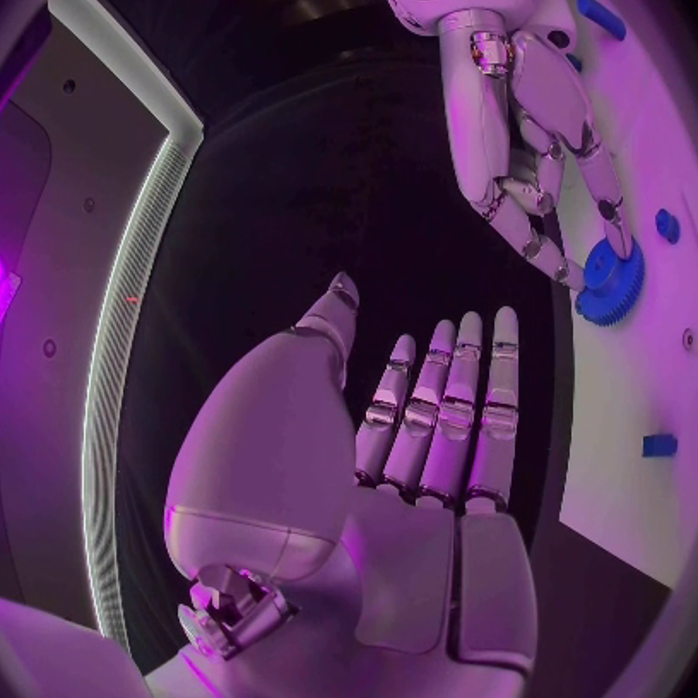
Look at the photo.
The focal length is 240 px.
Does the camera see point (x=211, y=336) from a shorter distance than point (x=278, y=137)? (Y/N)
Y
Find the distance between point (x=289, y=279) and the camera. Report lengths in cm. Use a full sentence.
The depth of point (x=289, y=279) is 60.7 cm.
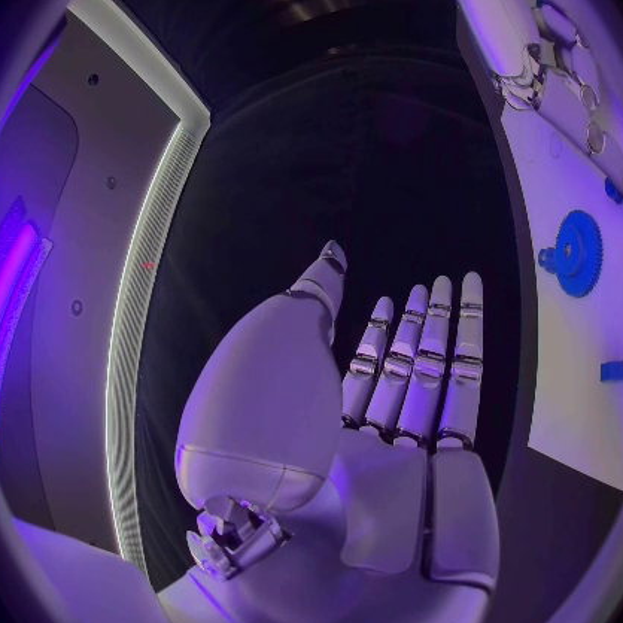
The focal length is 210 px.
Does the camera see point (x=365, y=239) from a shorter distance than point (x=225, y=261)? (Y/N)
Y
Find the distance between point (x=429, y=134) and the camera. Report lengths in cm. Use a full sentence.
The depth of point (x=429, y=134) is 46.7 cm.
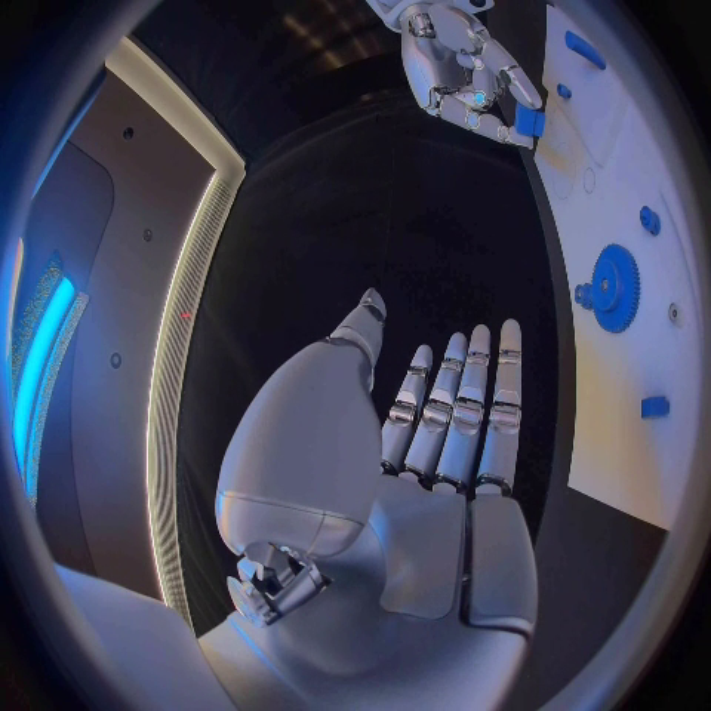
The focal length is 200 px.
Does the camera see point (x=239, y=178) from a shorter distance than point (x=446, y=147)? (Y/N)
N
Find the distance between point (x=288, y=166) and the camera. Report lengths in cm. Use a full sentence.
The depth of point (x=288, y=166) is 97.3 cm.
